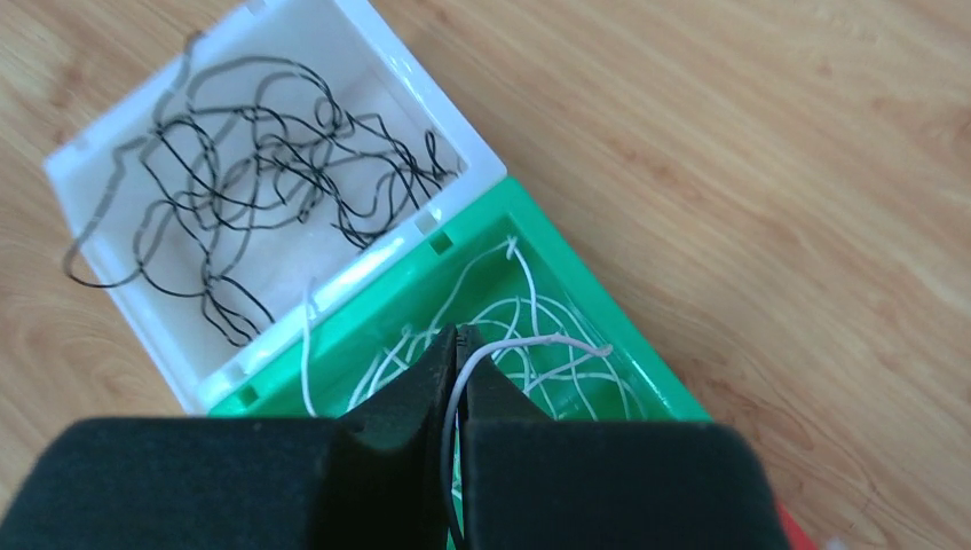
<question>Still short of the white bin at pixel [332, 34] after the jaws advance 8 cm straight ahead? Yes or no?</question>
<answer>yes</answer>
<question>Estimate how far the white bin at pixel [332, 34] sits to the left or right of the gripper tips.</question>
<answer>The lateral offset of the white bin at pixel [332, 34] from the gripper fingertips is 0.056 m left.</answer>
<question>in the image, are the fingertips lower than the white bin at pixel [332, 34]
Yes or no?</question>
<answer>Yes.</answer>
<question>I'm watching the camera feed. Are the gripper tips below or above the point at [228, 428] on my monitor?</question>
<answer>In the camera image, the gripper tips are above the point at [228, 428].</answer>
